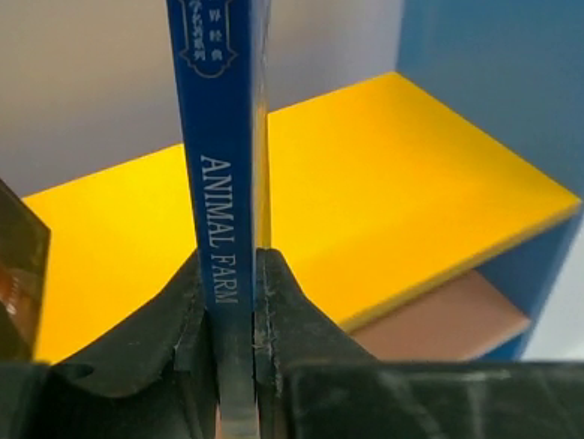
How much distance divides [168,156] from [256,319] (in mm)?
351

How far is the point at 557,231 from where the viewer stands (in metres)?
0.425

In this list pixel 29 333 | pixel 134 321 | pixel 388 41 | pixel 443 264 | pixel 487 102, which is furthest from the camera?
pixel 388 41

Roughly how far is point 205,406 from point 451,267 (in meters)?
0.287

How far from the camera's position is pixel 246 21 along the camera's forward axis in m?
0.063

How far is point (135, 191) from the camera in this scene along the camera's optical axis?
404mm

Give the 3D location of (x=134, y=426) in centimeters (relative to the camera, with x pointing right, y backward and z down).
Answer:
(-1.2, -4.6, 1.6)

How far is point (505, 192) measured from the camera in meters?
0.403

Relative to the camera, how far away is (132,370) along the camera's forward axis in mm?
73

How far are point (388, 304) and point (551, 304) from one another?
16.19 inches

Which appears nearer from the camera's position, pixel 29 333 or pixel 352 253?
pixel 29 333

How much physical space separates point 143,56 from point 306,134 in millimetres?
142

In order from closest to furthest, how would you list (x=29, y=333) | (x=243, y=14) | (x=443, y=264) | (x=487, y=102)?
(x=243, y=14) < (x=29, y=333) < (x=443, y=264) < (x=487, y=102)

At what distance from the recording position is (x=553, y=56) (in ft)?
1.216

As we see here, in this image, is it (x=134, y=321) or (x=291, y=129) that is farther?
(x=291, y=129)

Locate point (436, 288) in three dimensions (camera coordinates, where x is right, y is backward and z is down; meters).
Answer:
(0.124, -0.513, 0.059)

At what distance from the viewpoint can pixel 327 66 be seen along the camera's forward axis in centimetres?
55.8

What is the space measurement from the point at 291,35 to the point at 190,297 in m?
0.446

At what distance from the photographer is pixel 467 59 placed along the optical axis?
17.18 inches

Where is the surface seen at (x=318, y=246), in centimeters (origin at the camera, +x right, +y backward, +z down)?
(1.6, -36.6, 1.6)

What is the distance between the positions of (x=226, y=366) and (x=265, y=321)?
0.84 inches

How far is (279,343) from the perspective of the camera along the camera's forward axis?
85 mm
